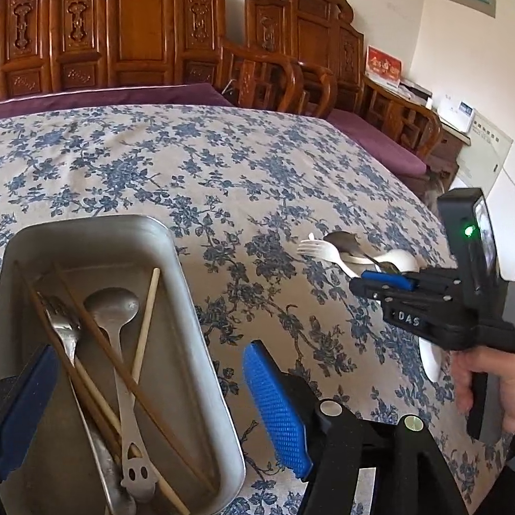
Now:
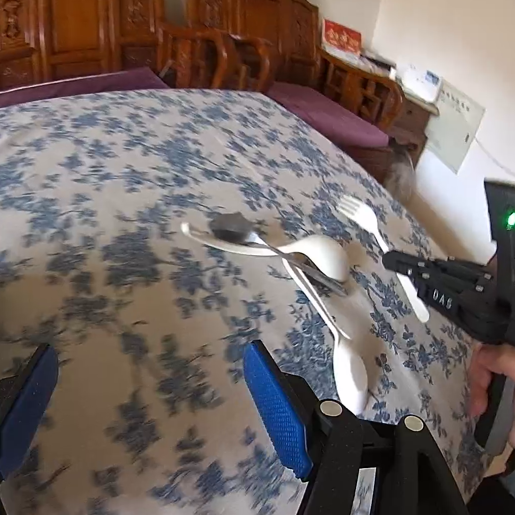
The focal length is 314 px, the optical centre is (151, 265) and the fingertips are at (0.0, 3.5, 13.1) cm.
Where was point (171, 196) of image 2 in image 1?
[285, 207]
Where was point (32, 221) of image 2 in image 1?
[174, 215]
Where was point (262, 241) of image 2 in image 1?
[361, 252]
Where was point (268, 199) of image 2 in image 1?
[355, 217]
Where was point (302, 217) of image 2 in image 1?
[381, 234]
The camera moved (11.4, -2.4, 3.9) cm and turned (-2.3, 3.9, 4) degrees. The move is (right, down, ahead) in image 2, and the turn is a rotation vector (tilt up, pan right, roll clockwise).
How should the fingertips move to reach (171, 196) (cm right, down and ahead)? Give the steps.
Same point in image 1: (285, 207)
Lens distortion: too large to triangulate
Estimated depth ≈ 32.6 cm
Right of the camera = (x − centre x) × depth ÷ focal length = (171 − 151) × 32.6 ÷ 314 = 2.1 cm
Down from the camera = (y − centre y) × depth ÷ focal length = (196 − 265) × 32.6 ÷ 314 = -7.2 cm
From the fingertips = (right, down, depth) − fingertips = (2.1, -7.2, 32.6) − (0.0, 3.5, 13.1) = (2.1, -10.7, 19.5) cm
Would closing now pinch that exact spot? no
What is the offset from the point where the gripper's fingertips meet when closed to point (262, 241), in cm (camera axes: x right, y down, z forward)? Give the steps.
Same point in image 1: (361, 252)
Lens distortion: too large to triangulate
Estimated depth ≈ 28.1 cm
Right of the camera ≈ 10.4 cm
Down from the camera ≈ -2.3 cm
From the fingertips = (right, down, depth) − fingertips = (10.4, -2.3, 28.1) − (0.0, 3.5, 13.1) = (10.4, -5.8, 15.0) cm
Would closing now pinch that exact spot? no
